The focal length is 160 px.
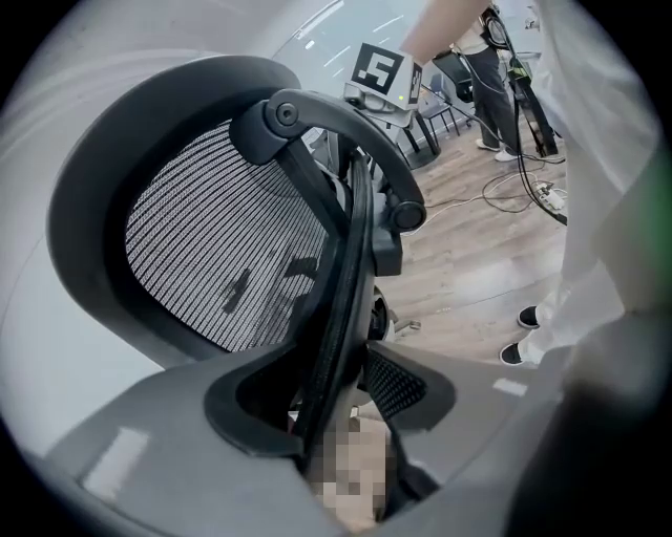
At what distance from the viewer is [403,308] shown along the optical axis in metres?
0.96

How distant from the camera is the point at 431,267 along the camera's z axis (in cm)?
97.1

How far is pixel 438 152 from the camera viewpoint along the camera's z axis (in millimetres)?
1522

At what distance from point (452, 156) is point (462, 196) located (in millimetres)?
786

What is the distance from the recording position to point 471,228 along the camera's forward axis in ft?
2.87

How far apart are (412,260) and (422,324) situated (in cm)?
48.3

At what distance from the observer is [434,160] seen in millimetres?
1511

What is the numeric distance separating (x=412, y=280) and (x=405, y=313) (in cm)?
23.4

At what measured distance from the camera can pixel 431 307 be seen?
841mm

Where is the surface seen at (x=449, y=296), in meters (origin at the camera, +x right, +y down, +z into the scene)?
(0.664, 0.179, 0.789)

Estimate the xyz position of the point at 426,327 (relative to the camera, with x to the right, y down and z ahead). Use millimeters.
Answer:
(527, 358, 799)

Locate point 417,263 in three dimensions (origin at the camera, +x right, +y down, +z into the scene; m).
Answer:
(0.595, -0.012, 1.065)

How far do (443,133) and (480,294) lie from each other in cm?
251.7

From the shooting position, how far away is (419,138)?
171.0 cm

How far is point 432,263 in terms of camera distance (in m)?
0.98

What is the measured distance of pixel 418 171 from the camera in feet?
5.29
